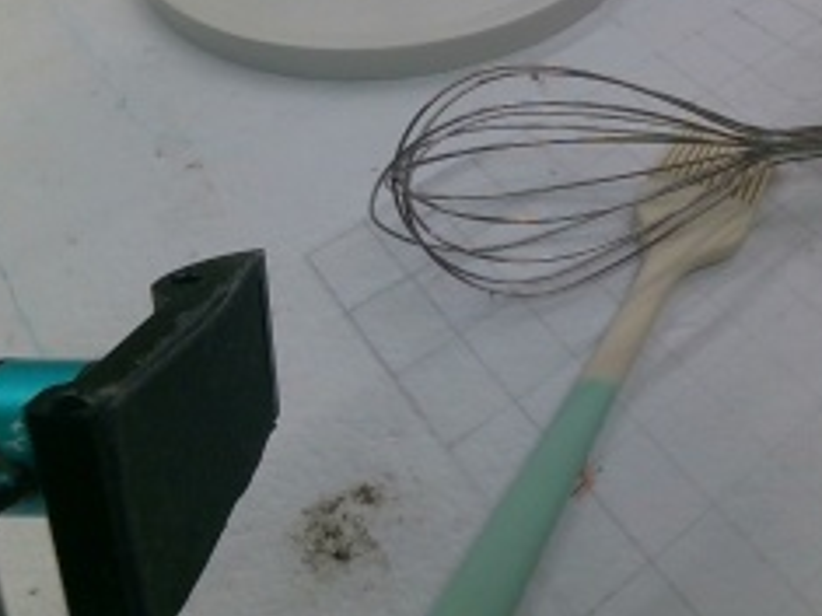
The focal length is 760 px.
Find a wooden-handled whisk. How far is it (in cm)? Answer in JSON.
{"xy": [515, 183], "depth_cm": 22.7}
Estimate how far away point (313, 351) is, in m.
0.195
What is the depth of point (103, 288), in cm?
20.9
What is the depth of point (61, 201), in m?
0.229
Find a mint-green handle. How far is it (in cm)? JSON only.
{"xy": [498, 579], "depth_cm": 15.6}
